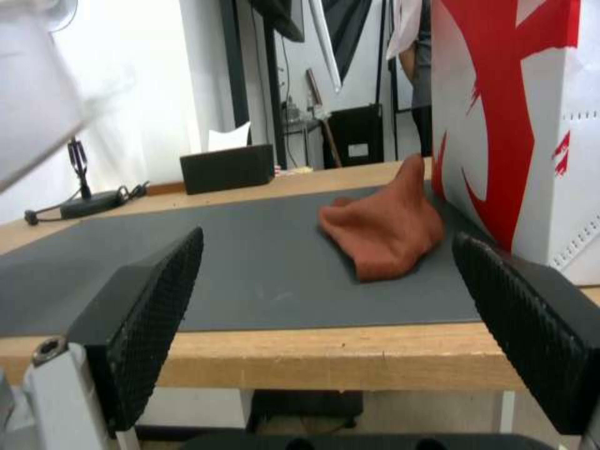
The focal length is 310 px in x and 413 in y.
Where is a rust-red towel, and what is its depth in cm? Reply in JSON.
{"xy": [388, 234], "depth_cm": 30.3}
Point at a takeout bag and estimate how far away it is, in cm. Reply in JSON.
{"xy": [519, 125], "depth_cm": 24.6}
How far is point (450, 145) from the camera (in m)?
0.38
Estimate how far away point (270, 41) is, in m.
1.27
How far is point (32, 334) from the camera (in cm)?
28.2
